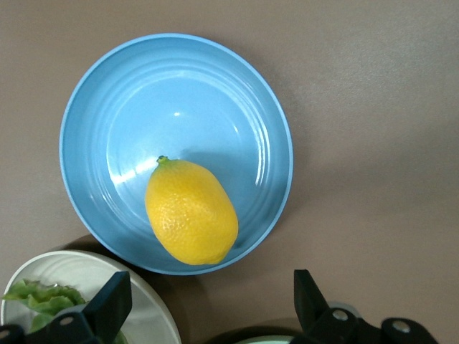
Hey, if someone wanted to slide the blue plate @ (180, 86) so it lines up with the gripper, would they push it right or left in the photo?
Right
In the frame, are the jaws right or left of the yellow lemon?
Right
Which way does the yellow lemon have to go in the picture to reach the blue plate @ (180, 86)? Up or down?
Up
